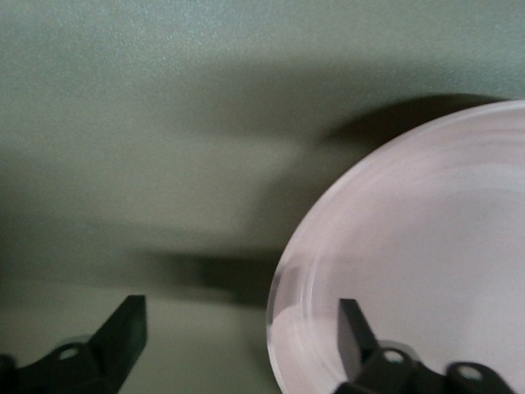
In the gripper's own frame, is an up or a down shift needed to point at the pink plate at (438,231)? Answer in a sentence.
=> To aim directly at the pink plate at (438,231), the end effector must shift, in its own frame, up.
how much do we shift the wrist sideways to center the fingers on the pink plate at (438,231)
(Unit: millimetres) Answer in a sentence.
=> Measured left/right from the fingertips, the pink plate at (438,231) sits 91 millimetres right.
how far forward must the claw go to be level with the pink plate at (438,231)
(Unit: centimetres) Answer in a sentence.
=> The remaining forward travel before the fingers are even with the pink plate at (438,231) is 0.9 centimetres.
